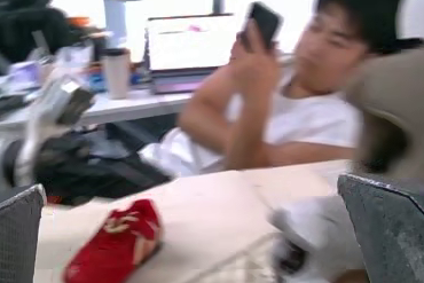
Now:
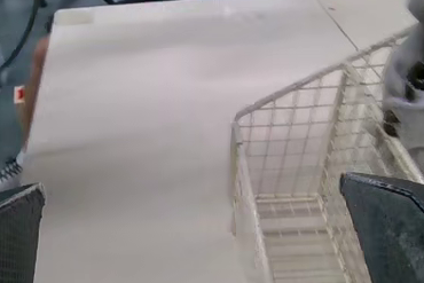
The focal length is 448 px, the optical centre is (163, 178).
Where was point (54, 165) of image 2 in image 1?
out of view
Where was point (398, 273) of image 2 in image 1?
on the gripper
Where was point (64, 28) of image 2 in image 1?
hidden
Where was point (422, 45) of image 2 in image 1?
[287, 244]
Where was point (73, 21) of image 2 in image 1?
hidden
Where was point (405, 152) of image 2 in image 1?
out of view
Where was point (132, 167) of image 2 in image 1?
out of view
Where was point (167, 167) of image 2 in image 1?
out of view
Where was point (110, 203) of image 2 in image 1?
out of view
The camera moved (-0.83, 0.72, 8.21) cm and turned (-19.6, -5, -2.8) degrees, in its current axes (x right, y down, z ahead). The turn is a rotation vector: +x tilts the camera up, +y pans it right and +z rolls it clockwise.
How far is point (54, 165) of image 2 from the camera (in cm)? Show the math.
Match in image 1: out of view, so can't triangulate
Depth by eye ≈ 41.4 cm
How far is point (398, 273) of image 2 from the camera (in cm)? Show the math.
Match in image 1: it moves with the camera, so can't triangulate
Depth by eye ≈ 8.0 cm
